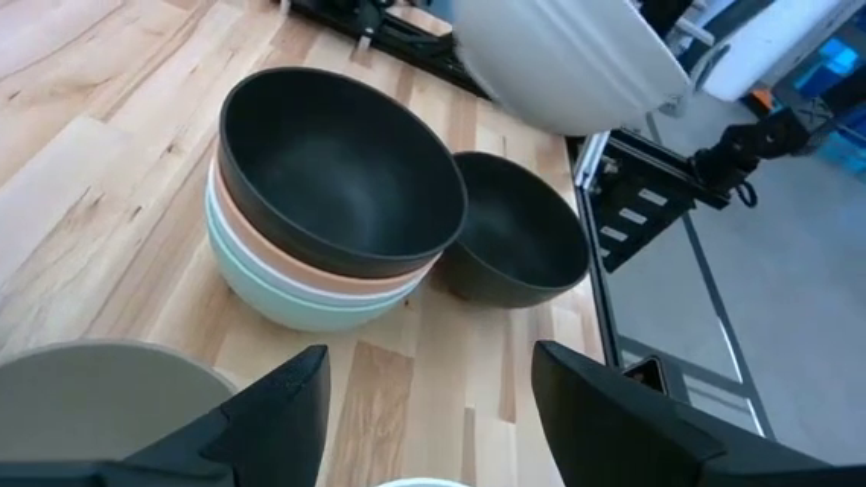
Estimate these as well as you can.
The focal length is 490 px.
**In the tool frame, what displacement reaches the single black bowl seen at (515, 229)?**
115 mm to the right; 61 mm down; 365 mm forward

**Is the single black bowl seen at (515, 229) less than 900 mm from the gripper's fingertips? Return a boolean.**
true

